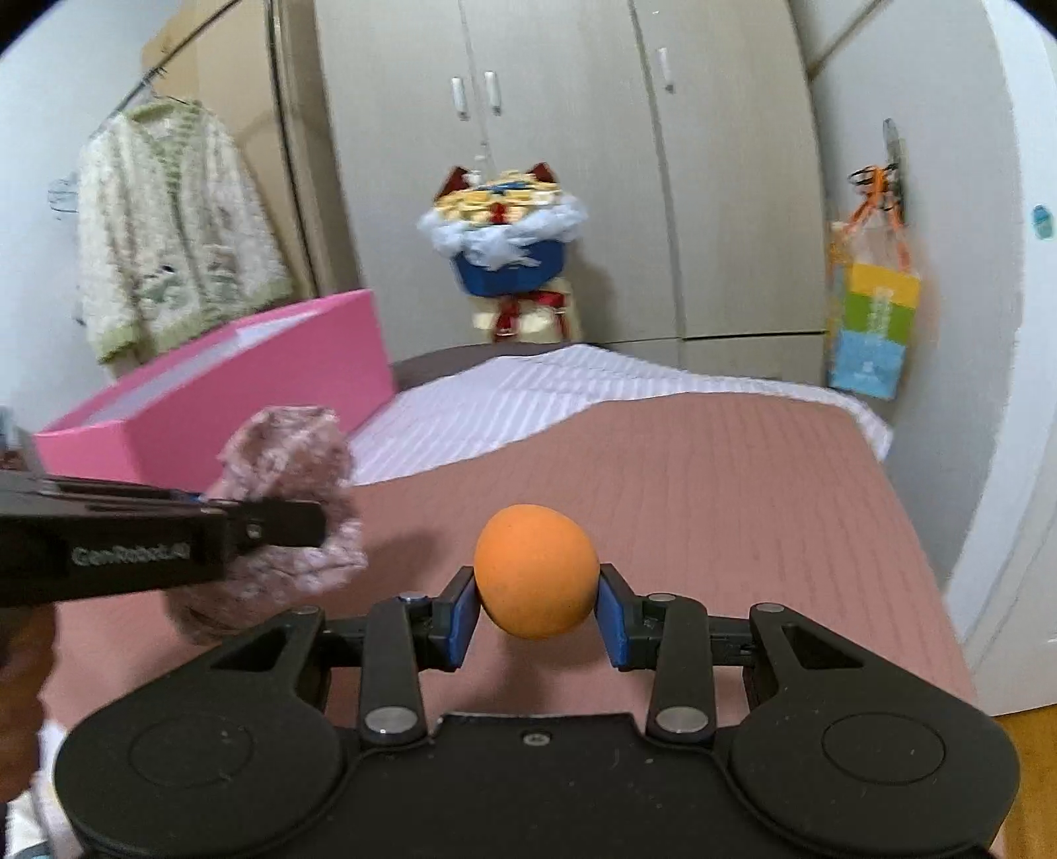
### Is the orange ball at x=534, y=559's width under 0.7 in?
no

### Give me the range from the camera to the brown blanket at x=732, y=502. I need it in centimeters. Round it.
25 cm

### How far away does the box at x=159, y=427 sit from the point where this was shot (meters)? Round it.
0.22 m

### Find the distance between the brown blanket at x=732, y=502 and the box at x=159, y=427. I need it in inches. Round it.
13 in

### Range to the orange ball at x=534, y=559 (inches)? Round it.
5 in

